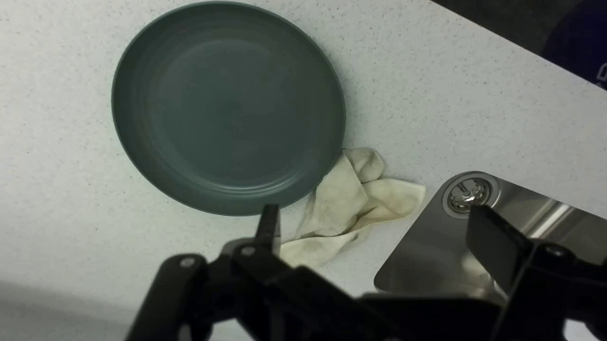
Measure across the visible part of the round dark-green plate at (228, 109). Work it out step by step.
Actual size ~ 24.8 cm
Edges: (120, 139), (335, 76)
Size in the image = sqrt((335 - 120)**2 + (139 - 76)**2) = 224 px
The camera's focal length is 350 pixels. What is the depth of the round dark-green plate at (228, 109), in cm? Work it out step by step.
Depth = focal length * actual size / size in the image = 350 * 24.8 / 224 = 38.8 cm
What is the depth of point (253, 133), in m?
0.422
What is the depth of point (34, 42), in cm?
36.2
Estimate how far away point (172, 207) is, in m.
0.478
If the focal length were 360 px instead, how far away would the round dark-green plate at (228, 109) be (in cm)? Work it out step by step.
Depth = focal length * actual size / size in the image = 360 * 24.8 / 224 = 39.9 cm
